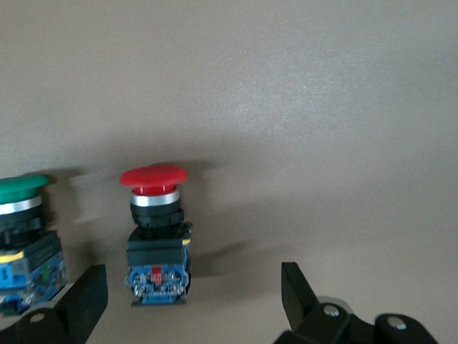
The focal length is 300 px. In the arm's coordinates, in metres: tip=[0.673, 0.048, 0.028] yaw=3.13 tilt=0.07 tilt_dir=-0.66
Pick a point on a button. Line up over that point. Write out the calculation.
Button: pixel (157, 237)
Where the gripper would land: (200, 243)
Offset right in the image ≈ -0.024 m
Offset up in the image ≈ 0.013 m
Image right, in the arm's axes = (cos(yaw), sin(yaw)) = (cos(3.13), sin(3.13)) = (-1.000, 0.012)
Image up, in the arm's axes = (-sin(yaw), cos(yaw)) = (-0.012, -1.000)
Move = offset right × image right + offset up × image up = -0.024 × (-1.000, 0.012) + 0.013 × (-0.012, -1.000) = (0.024, -0.013) m
Target = tip + move = (0.673, 0.048) + (0.024, -0.013) = (0.697, 0.035) m
Distance to move = √(0.024² + (-0.013)²) = 0.027 m
Already lined up (within 0.02 m)? 0.027 ≥ 0.02, so no
